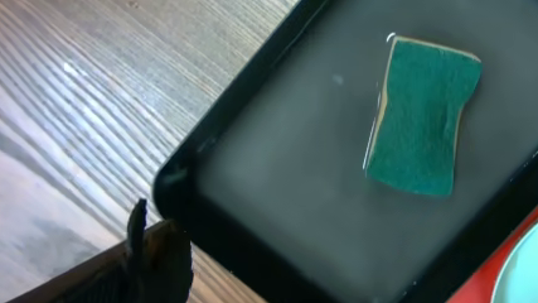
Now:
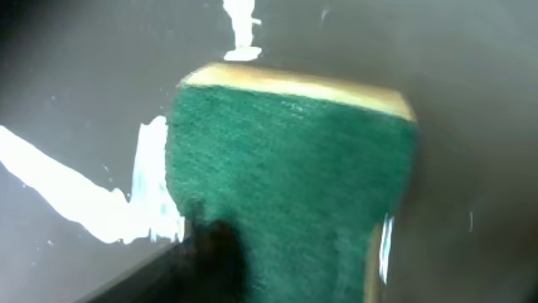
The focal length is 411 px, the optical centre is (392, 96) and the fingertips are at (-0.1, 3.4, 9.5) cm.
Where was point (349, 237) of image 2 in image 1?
[451, 107]
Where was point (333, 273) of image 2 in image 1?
[444, 122]
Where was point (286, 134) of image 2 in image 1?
[434, 61]
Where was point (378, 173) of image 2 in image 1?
[466, 79]
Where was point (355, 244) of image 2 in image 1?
[453, 110]
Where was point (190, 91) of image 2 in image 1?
[402, 42]
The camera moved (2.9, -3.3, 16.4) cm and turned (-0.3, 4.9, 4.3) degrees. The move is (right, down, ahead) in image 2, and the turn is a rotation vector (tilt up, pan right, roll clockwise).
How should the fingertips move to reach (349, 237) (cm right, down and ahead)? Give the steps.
Same point in image 1: (451, 107)
Lens distortion: small
Without the rotation = (451, 107) rotated by (0.3, -4.9, -4.3) degrees = (416, 102)
Shift in y = 102 - 237 = -135 px
Pixels from centre = 102 - 96 = 6 px
Depth = (focal length × move down - pixels from centre × move ahead) / shift = (411 × (-3.3) - 6 × 16.4) / (-135) = (-1356.3 - 98.4) / (-135) = -1454.7 / (-135) = 10.8 cm
Right of the camera = (x - centre x) × depth / focal length = (349 - 392) × 10.8 / 411 = -1.1 cm
Down from the camera = (y - centre y) × depth / focal length = (237 - 96) × 10.8 / 411 = 3.7 cm
From the fingertips = (right, down, depth) - fingertips = (-1.1, 3.7, 10.8) - (-0.1, 3.4, 9.5) = (-1.0, 0.3, 1.3) cm
Would the fingertips close on that exact spot? maybe
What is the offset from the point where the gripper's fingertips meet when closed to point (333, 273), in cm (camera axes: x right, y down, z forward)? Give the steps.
Same point in image 1: (444, 122)
Lens distortion: small
Without the rotation = (444, 122) rotated by (0.3, -4.9, -4.3) degrees = (410, 117)
Shift in y = 117 - 273 = -156 px
Pixels from centre = 117 - 96 = 21 px
Depth = (focal length × move down - pixels from centre × move ahead) / shift = (411 × (-3.3) - 21 × 16.4) / (-156) = (-1356.3 - 344.4) / (-156) = -1700.7 / (-156) = 10.9 cm
Right of the camera = (x - centre x) × depth / focal length = (333 - 392) × 10.9 / 411 = -1.6 cm
Down from the camera = (y - centre y) × depth / focal length = (273 - 96) × 10.9 / 411 = 4.7 cm
From the fingertips = (right, down, depth) - fingertips = (-1.6, 4.7, 10.9) - (-0.1, 3.4, 9.5) = (-1.5, 1.3, 1.4) cm
Would the fingertips close on that exact spot? no
